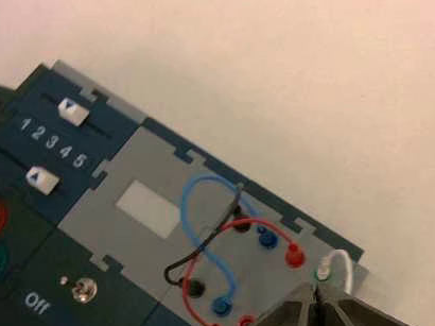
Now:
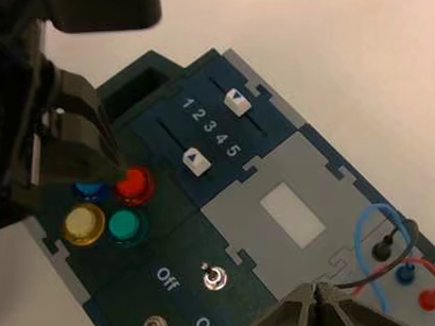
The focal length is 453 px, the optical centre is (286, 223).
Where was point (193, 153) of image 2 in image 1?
[35, 172]
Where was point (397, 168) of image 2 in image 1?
[263, 141]
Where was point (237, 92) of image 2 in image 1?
[69, 102]
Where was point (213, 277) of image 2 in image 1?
[81, 290]
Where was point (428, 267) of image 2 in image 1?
[288, 226]
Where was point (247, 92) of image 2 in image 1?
[83, 100]
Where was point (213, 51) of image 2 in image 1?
[42, 67]
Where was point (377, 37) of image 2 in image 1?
[219, 20]
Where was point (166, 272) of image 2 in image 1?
[34, 297]
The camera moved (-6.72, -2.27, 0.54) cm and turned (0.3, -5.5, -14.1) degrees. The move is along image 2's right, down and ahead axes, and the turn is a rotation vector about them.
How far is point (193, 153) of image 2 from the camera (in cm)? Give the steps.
In image 1: (35, 172)
Lens distortion: small
Without the rotation = (35, 172) rotated by (-0.3, 5.5, 14.1) degrees = (107, 125)
Shift in x = 107 − 193 = -86 px
Pixels from centre = 107 − 286 = -179 px
Depth = (focal length × move right − pixels from centre × move ahead) / shift = (453 × (-6.72) − (-179) × 0.54) / (-86) = (-3044.16 − (-96.66)) / (-86) = -2947.5 / (-86) = 34.3 cm
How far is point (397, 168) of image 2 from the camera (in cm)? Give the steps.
In image 1: (263, 141)
Lens distortion: small
Without the rotation = (263, 141) rotated by (-0.3, 5.5, 14.1) degrees = (326, 145)
Shift in x = 326 − 397 = -71 px
Pixels from centre = 326 − 286 = 40 px
Depth = (focal length × move right − pixels from centre × move ahead) / shift = (453 × (-6.72) − 40 × 0.54) / (-71) = (-3044.16 − 21.6) / (-71) = -3065.76 / (-71) = 43.2 cm
